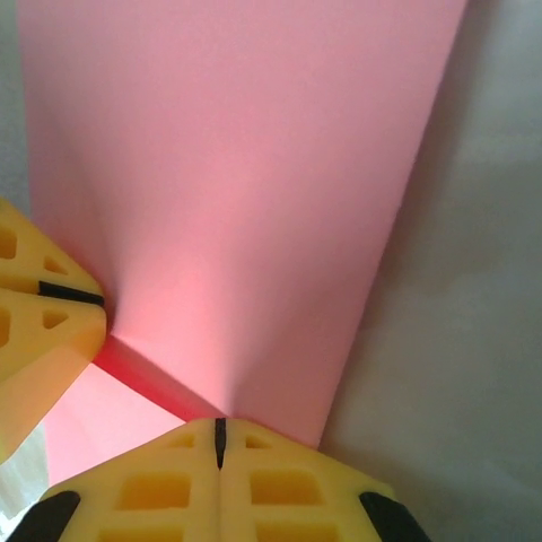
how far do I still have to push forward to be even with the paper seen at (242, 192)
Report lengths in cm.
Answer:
0.7
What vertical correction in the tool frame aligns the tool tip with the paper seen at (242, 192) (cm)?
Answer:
5.2 up
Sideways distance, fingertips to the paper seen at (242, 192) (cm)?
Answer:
0.3 to the right
